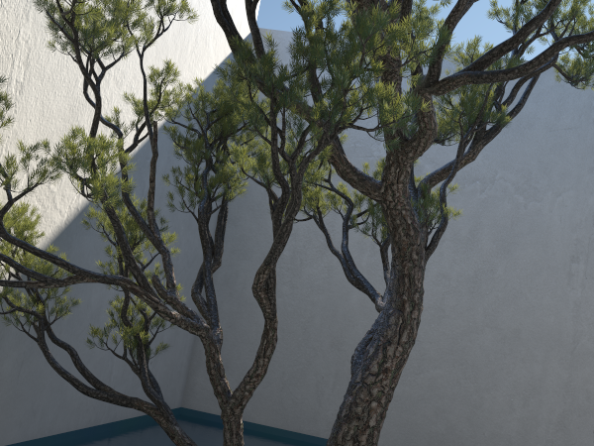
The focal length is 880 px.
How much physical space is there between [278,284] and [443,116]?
2800 millimetres

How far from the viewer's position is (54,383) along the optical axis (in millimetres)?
4337

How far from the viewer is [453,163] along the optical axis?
3.31m

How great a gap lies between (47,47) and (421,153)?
1.82 m

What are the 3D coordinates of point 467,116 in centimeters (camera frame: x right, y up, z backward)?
(63, 39, -322)

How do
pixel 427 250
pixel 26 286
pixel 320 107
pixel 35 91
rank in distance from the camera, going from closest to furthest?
pixel 320 107 → pixel 26 286 → pixel 427 250 → pixel 35 91

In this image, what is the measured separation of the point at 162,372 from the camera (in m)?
5.69

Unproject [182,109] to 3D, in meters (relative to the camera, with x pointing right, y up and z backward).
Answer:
(-0.69, 0.68, -5.33)

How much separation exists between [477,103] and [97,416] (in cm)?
287

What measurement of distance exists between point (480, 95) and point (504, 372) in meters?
2.81

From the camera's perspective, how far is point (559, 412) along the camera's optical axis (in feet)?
18.2

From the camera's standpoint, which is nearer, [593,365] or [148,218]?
[148,218]

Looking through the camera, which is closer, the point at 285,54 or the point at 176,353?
the point at 176,353

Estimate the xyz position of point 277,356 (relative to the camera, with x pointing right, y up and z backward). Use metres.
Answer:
(-0.13, -0.92, -6.03)

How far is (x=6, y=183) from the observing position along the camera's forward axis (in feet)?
8.75

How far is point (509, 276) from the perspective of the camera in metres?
5.74

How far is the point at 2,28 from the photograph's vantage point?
138 inches

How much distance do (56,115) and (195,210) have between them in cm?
191

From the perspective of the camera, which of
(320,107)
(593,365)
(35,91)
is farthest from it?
(593,365)

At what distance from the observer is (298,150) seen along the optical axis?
8.60ft

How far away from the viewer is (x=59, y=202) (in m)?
4.12

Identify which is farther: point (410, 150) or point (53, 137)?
point (53, 137)

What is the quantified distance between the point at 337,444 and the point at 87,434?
92.2 inches
